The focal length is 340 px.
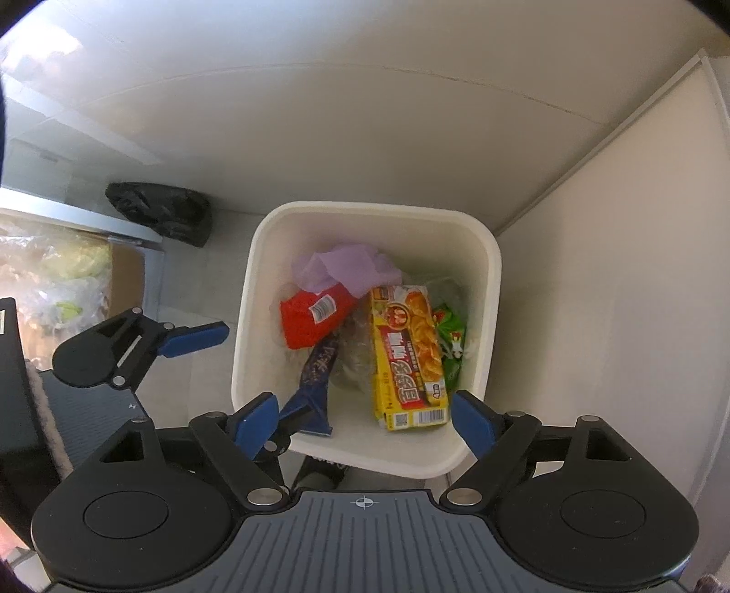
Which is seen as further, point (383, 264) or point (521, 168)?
point (383, 264)

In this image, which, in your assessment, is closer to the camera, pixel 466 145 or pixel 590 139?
pixel 590 139

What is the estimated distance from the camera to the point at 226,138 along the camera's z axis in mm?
305

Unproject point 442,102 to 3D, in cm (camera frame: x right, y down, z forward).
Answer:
(5.0, -14.1, 19.0)

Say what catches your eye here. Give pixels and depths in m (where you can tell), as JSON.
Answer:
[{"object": "cream trash bin", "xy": [491, 255], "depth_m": 0.258}, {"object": "yellow curry box", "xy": [408, 360], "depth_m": 0.358}, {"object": "red packet", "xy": [313, 316], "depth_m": 0.343}, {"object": "green wrapper", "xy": [451, 346], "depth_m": 0.371}, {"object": "black bag", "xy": [159, 211], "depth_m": 0.581}, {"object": "dark blue wrapper", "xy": [315, 378]}]

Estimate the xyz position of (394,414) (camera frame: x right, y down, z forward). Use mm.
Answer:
(28, 101, 338)

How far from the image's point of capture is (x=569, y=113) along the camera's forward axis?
6.10 inches

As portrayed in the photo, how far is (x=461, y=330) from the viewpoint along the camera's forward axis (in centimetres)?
36.2

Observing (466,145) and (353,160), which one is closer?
(466,145)

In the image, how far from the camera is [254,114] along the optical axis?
0.248m

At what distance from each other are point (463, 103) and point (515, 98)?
0.036 m

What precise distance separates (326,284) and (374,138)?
0.160m

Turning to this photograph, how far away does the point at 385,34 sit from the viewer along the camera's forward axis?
0.444 ft

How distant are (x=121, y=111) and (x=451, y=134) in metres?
0.323

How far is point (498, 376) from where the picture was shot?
35.4cm

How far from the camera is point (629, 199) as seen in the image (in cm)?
15.2

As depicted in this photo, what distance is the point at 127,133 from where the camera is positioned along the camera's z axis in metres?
0.289

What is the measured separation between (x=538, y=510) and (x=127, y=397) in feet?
0.592
